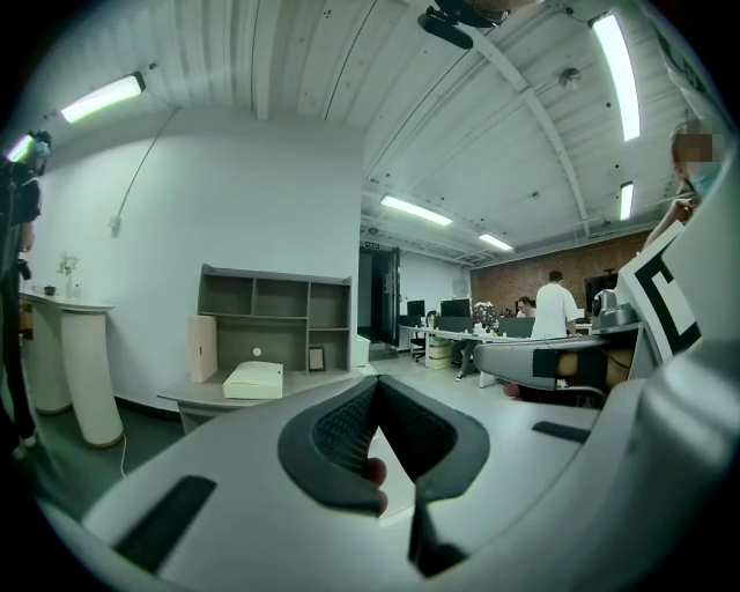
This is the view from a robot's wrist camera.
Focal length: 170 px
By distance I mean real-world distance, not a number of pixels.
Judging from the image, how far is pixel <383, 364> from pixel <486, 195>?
3.54 metres

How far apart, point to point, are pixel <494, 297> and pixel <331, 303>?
5.27 metres

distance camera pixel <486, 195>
2.27 metres

